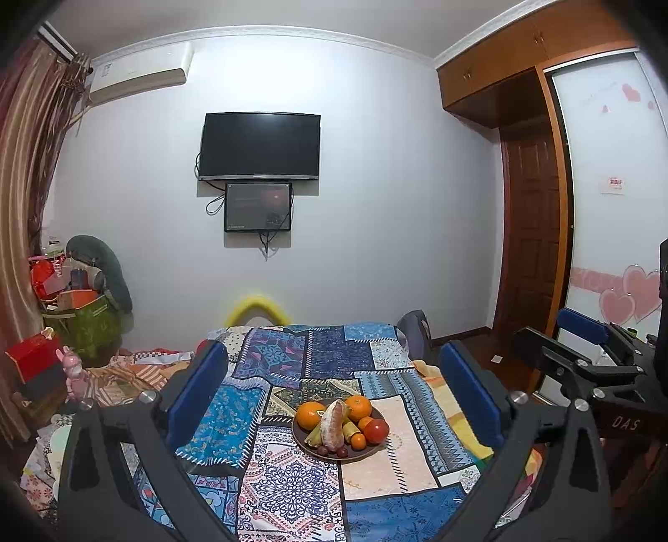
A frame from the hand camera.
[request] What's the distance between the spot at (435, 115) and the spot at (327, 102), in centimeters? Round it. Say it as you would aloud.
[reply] ninety-one centimetres
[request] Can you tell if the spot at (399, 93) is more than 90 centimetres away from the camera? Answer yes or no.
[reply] yes
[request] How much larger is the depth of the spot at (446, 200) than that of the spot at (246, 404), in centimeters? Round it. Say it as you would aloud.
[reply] one hundred thirty-two centimetres
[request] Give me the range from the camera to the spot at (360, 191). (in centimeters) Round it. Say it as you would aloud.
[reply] one hundred sixty-two centimetres
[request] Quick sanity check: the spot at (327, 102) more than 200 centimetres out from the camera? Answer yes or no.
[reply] no
